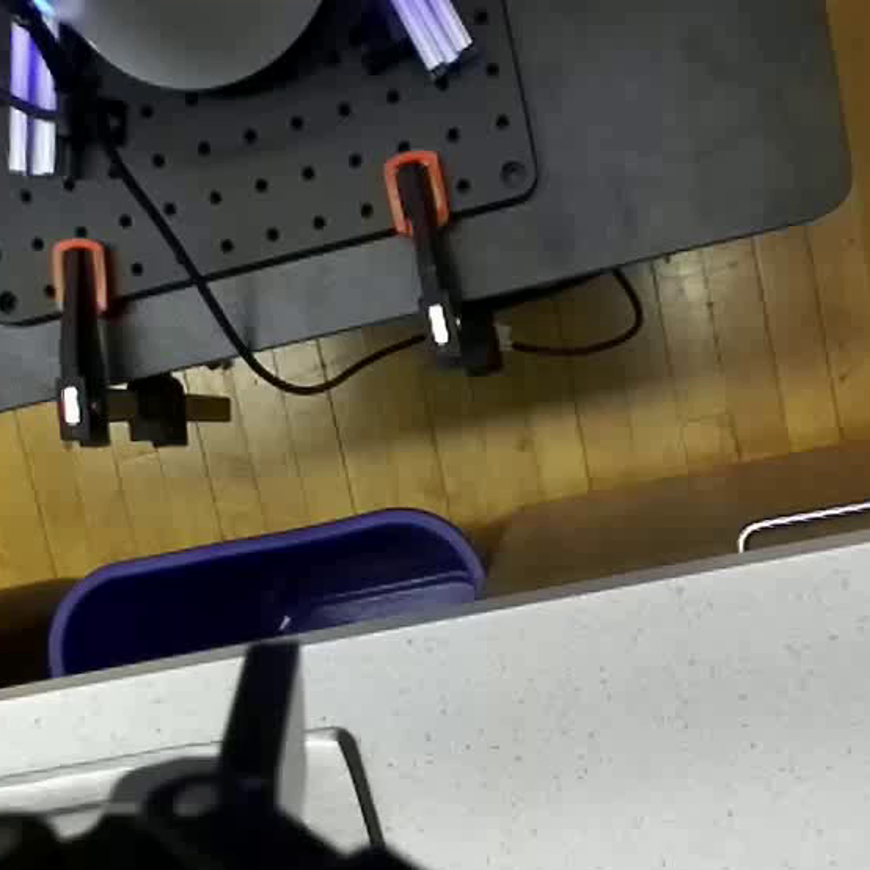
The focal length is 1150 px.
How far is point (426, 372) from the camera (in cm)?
140.2
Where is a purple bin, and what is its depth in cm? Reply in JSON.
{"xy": [182, 611], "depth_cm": 109.3}
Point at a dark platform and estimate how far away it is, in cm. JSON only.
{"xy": [715, 171], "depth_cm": 56.8}
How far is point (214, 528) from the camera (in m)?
1.48
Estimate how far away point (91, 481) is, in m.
1.50
